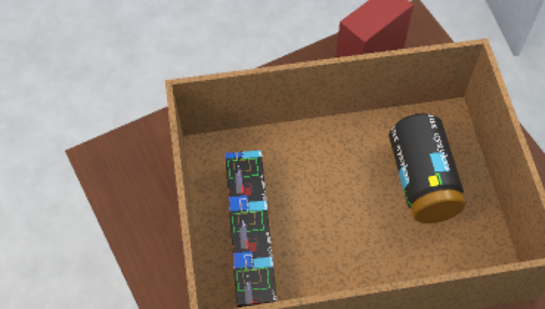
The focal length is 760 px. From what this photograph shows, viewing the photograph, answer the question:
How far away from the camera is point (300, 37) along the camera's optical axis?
1.878 metres

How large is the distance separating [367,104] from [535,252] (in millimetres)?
292

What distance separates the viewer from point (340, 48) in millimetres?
1020

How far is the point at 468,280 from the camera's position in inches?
30.93

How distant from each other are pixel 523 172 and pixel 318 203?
0.252 m

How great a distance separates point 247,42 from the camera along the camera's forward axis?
187.2 cm

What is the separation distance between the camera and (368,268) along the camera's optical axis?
90.9 centimetres

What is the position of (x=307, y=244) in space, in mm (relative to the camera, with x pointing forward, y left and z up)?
(925, -44, -111)

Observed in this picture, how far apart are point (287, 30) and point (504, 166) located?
105.5cm

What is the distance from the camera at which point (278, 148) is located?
0.993 metres

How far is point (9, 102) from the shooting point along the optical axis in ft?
5.869

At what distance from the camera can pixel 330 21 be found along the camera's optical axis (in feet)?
6.243

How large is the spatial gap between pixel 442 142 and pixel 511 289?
194mm

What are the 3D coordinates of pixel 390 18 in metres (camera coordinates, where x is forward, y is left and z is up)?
(0.981, -0.154, 0.176)

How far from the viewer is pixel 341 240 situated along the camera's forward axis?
36.51 inches

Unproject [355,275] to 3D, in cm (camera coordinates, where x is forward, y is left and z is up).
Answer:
(90.4, -10.0, -14.6)
